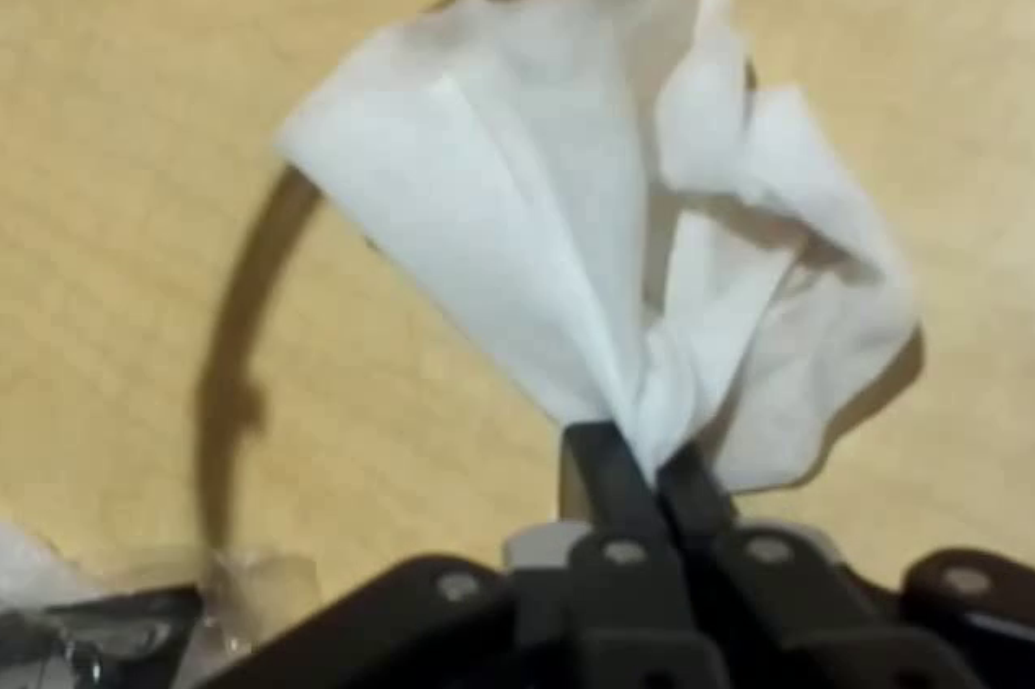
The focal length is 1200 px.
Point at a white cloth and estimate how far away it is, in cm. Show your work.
Location: (580, 180)
Opposite edges: (439, 10), (844, 409)
Apparent size = sqrt((844 - 439)^2 + (409 - 10)^2) = 569 px
True size: about 7.7 cm
Depth = focal length * true size / apparent size = 1200 * 7.7 / 569 = 16.2 cm
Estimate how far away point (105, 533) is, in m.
0.240
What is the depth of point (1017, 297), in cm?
15.4
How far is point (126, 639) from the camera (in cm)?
20.8
